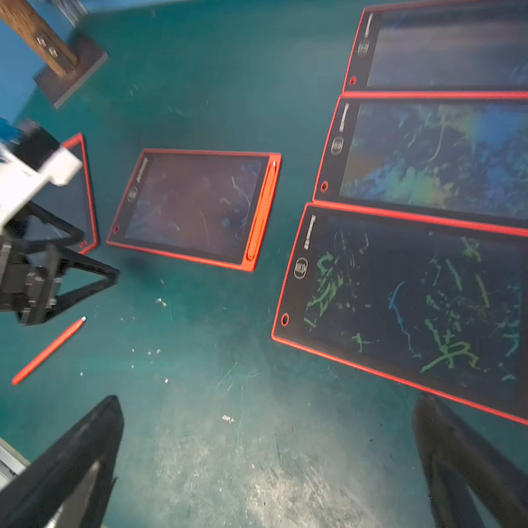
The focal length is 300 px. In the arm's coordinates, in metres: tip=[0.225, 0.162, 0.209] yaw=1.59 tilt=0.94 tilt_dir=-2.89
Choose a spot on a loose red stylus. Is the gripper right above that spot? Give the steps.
Loose red stylus: pixel (48, 351)
Spot straight below the gripper: (331, 408)
Offset right in the image: about -0.352 m
Offset up in the image: about 0.054 m
Image right, in the arm's axes = (cos(yaw), sin(yaw)) = (cos(1.59), sin(1.59)) = (-0.019, 1.000)
Image up, in the arm's axes = (-sin(yaw), cos(yaw)) = (-1.000, -0.019)
Move = offset right * image right + offset up * image up = -0.352 * (-0.019, 1.000) + 0.054 * (-1.000, -0.019) = (-0.047, -0.353) m
Goal = tip + move = (0.225, 0.162) + (-0.047, -0.353) = (0.178, -0.191) m
Length of the move = sqrt((-0.047)^2 + (-0.353)^2) = 0.356 m
Lined up (within 0.02 m)? 0.356 >= 0.02, so no
